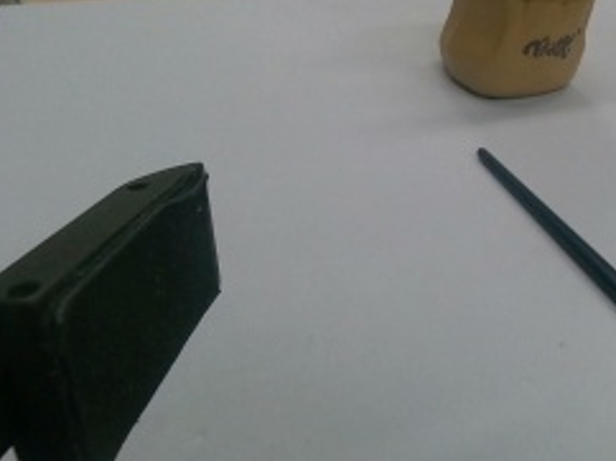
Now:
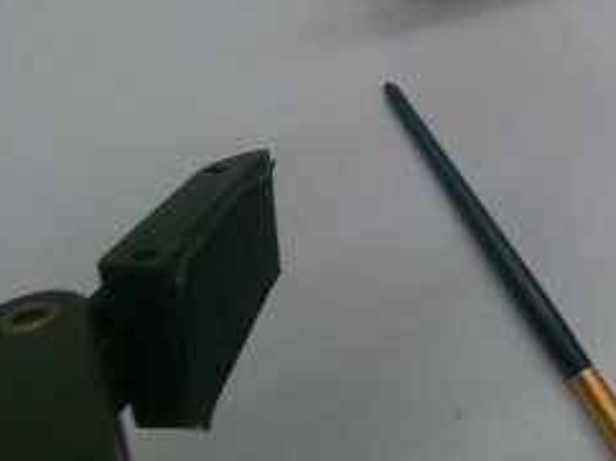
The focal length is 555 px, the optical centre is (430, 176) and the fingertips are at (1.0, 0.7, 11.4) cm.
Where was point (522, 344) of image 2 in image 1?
[599, 303]
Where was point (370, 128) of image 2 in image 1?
[468, 177]
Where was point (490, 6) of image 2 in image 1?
[544, 111]
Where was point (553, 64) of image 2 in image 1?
[597, 146]
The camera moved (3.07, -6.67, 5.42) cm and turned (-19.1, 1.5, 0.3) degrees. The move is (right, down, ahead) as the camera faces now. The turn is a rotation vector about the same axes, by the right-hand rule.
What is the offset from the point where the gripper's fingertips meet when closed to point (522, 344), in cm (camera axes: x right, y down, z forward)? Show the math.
In image 1: (599, 303)
Lens distortion: small
Without the rotation = (599, 303) rotated by (19.1, -1.5, -0.3) degrees = (580, 115)
Disparity in y = 115 − 344 = -229 px
Pixels from centre = 115 − 176 = -61 px
Depth = (focal length × move down − pixels from centre × move ahead) ÷ disparity = (555 × (-6.67) − (-61) × 5.42) ÷ (-229) = (-3701.85 − (-330.62)) ÷ (-229) = -3371.23 ÷ (-229) = 14.7 cm
Right of the camera = (x − centre x) × depth ÷ focal length = (522 − 430) × 14.7 ÷ 555 = 2.4 cm
Down from the camera = (y − centre y) × depth ÷ focal length = (344 − 176) × 14.7 ÷ 555 = 4.4 cm
From the fingertips = (right, down, depth) − fingertips = (2.4, 4.4, 14.7) − (1.0, 0.7, 11.4) = (1.4, 3.7, 3.3) cm
Between the fingers? no
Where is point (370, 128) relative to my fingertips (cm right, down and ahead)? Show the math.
In image 1: (468, 177)
Lens distortion: small
Without the rotation = (468, 177) rotated by (19.1, -1.5, -0.3) degrees = (455, -15)
Disparity in y = -15 − 128 = -143 px
Pixels from centre = -15 − 176 = -191 px
Depth = (focal length × move down − pixels from centre × move ahead) ÷ disparity = (555 × (-6.67) − (-191) × 5.42) ÷ (-143) = (-3701.85 − (-1035.22)) ÷ (-143) = -2666.63 ÷ (-143) = 18.6 cm
Right of the camera = (x − centre x) × depth ÷ focal length = (370 − 430) × 18.6 ÷ 555 = -2.0 cm
Down from the camera = (y − centre y) × depth ÷ focal length = (128 − 176) × 18.6 ÷ 555 = -1.6 cm
From the fingertips = (right, down, depth) − fingertips = (-2.0, -1.6, 18.6) − (1.0, 0.7, 11.4) = (-3.0, -2.3, 7.2) cm
Between the fingers? no
